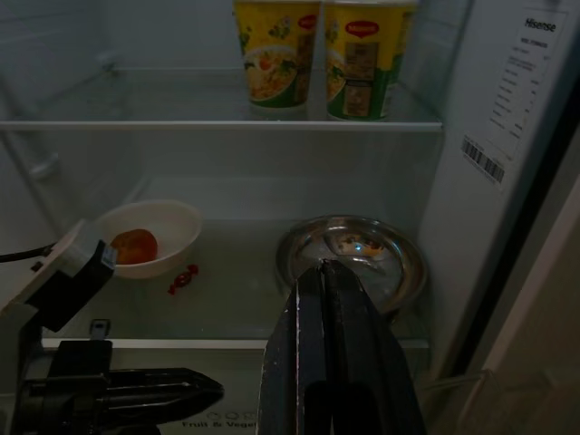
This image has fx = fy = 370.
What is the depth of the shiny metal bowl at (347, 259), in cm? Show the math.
Physical size ≈ 16.4 cm
Endpoints: (278, 244), (426, 277)
Size in the image = sqrt((426 - 278)^2 + (277 - 244)^2) = 152 px
Distance from the camera = focal length * physical size / size in the image = 370 * 16.4 / 152 = 39.9 cm
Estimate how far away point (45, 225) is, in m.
0.437
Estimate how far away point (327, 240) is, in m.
0.444
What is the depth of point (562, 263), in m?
0.180
